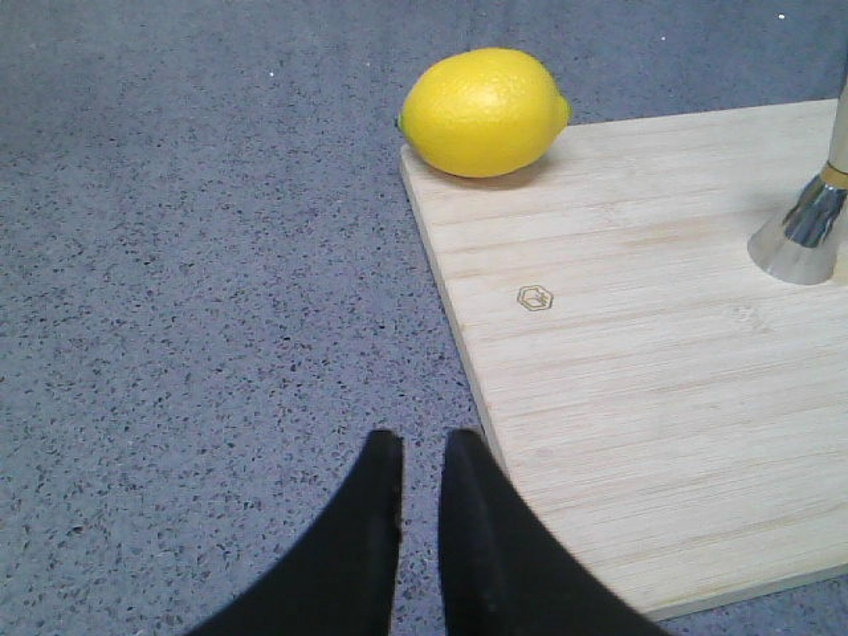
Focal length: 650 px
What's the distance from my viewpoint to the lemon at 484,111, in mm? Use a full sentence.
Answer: Relative to the camera, the lemon at 484,111 sits at a depth of 325 mm.
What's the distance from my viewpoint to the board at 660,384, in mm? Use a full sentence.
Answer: Relative to the camera, the board at 660,384 sits at a depth of 277 mm.
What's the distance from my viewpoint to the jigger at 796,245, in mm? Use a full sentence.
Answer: Relative to the camera, the jigger at 796,245 sits at a depth of 316 mm.
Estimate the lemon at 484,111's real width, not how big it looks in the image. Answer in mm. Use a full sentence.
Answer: The true width of the lemon at 484,111 is 78 mm.
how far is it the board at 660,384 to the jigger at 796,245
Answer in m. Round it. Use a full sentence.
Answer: A straight line from the board at 660,384 to the jigger at 796,245 would be 0.11 m long.
